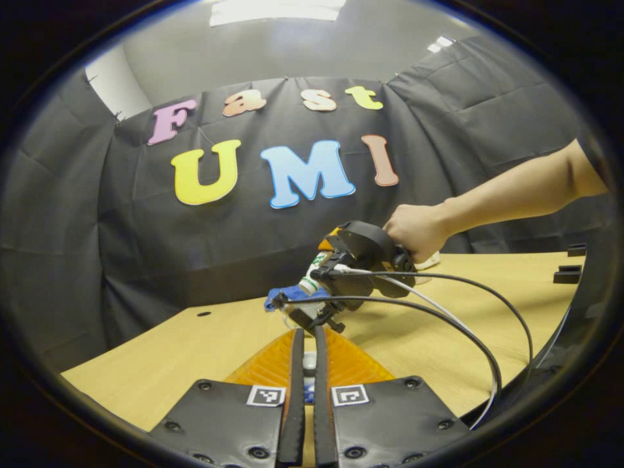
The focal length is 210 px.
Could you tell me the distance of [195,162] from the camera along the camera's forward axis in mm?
823

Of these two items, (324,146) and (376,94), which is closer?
(324,146)

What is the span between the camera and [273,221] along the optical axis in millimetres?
848

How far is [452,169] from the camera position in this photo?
32.84 inches

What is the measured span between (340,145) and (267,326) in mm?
935

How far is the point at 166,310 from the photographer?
74.8 centimetres

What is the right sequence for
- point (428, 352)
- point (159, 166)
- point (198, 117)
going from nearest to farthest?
point (428, 352)
point (159, 166)
point (198, 117)

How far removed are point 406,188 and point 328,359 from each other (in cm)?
106.2

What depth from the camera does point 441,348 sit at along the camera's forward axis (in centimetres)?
20.6

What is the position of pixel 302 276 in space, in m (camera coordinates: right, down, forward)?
(-0.039, 0.203, 0.855)

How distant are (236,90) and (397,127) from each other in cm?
102.0

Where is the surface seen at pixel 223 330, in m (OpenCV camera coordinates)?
(-0.236, 0.294, 0.466)

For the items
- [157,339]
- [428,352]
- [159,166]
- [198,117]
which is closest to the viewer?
[428,352]

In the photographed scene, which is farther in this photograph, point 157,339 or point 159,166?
point 159,166

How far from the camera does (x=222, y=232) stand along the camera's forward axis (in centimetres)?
81.0

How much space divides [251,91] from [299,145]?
0.598 metres

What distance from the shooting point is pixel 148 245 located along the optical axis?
73.7 centimetres

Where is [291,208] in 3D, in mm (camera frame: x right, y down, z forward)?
(-86, -120, 865)

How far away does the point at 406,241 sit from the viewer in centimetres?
26.7

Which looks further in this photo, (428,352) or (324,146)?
(324,146)

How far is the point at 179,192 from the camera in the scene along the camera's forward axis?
2.596 ft

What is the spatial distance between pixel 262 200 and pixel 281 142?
0.356 m

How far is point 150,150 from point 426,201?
1.516 metres
